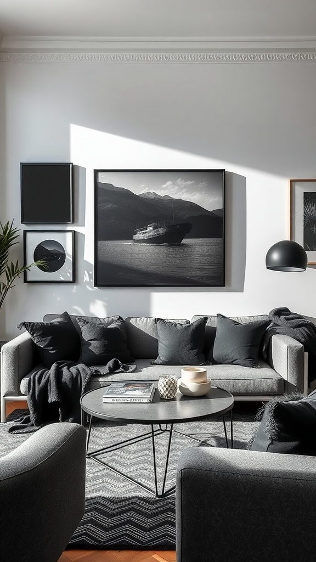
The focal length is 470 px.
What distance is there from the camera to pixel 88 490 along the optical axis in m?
2.51

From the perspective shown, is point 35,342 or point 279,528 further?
point 35,342

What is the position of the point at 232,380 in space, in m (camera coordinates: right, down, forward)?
(0.56, 0.74, 3.52)

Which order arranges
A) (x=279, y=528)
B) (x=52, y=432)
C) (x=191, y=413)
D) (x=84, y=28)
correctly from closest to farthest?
1. (x=279, y=528)
2. (x=52, y=432)
3. (x=191, y=413)
4. (x=84, y=28)

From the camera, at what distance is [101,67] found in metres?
4.40

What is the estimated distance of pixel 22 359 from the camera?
3.59 meters

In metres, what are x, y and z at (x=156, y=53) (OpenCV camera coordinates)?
(-0.01, -2.12, 4.39)

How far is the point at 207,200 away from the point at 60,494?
326cm

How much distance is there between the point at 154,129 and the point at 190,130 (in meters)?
0.33

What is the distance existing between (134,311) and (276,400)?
2.83m

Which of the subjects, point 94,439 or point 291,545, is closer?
point 291,545

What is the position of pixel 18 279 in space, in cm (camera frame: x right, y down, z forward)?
(-132, -2, 444)

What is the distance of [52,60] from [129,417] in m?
3.53

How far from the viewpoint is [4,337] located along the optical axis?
4.46m

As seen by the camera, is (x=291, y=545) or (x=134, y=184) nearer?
(x=291, y=545)

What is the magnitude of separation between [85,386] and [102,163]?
2119 millimetres

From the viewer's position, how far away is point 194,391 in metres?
2.70

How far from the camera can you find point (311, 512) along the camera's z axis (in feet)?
4.44

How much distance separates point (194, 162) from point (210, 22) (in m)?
1.19

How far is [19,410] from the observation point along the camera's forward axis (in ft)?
12.9

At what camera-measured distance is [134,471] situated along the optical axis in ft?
8.97

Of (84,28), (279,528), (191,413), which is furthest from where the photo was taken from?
(84,28)

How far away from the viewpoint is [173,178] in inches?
173
